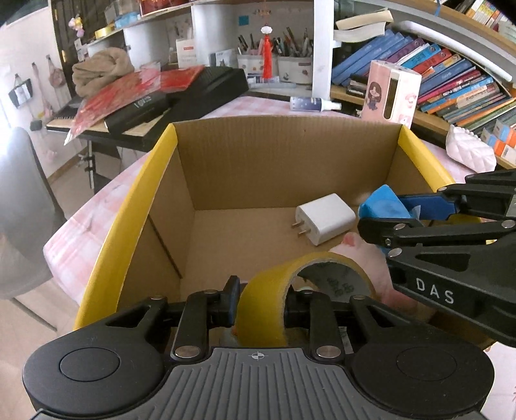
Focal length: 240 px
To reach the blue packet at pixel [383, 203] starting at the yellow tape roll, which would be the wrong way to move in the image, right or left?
Left

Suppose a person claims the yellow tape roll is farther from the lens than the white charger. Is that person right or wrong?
Wrong

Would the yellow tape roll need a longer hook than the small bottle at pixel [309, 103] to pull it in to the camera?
No

